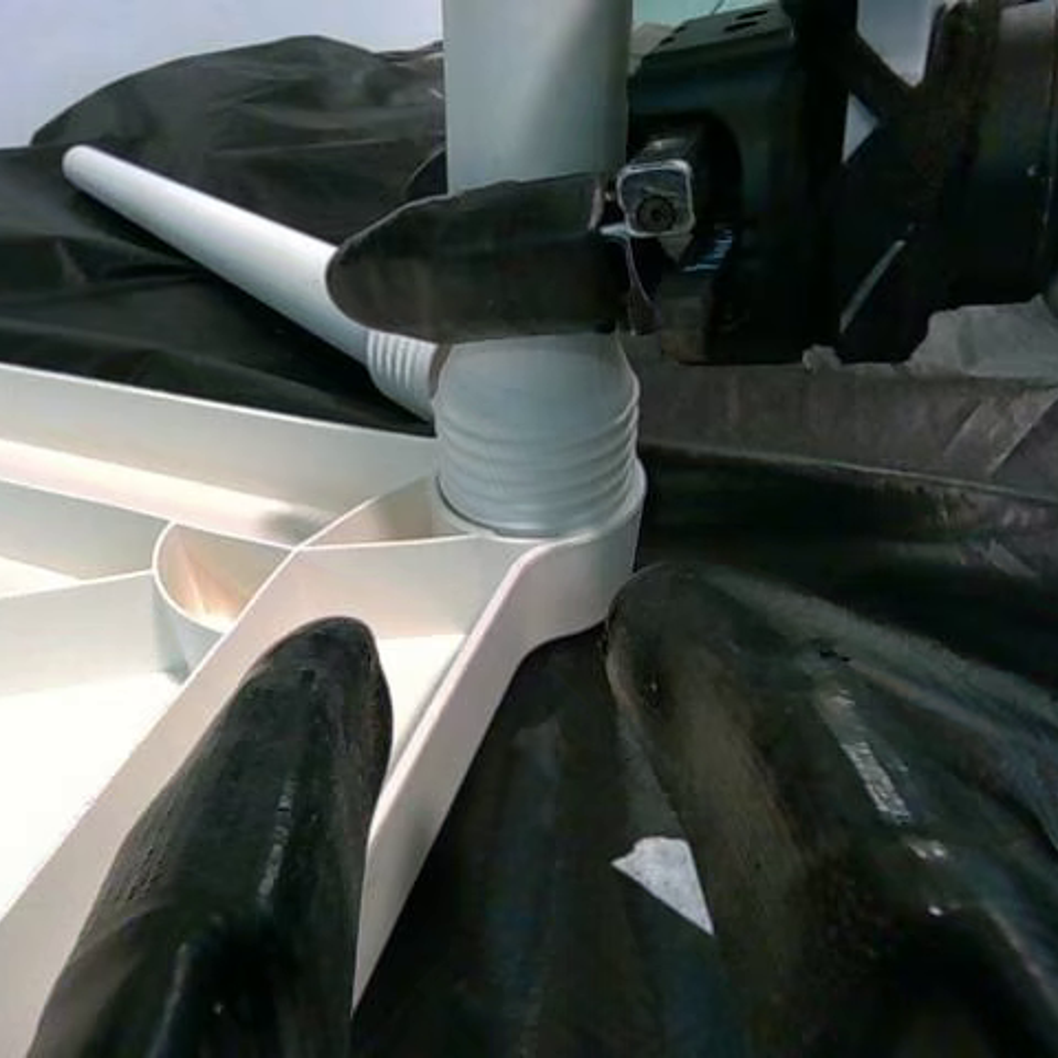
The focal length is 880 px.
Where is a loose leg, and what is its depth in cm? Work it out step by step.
Position in the image: (225, 243)
Endpoints: (244, 289), (286, 227)
Size in the image = √((286 - 244)² + (289 - 227)²) = 75 px
Actual size ≈ 2.9 cm
Distance from the camera = focal length · actual size / size in the image = 880 · 2.9 / 75 = 34.0 cm
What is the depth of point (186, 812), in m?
0.064
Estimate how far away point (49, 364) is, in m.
0.331
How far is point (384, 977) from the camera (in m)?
0.156
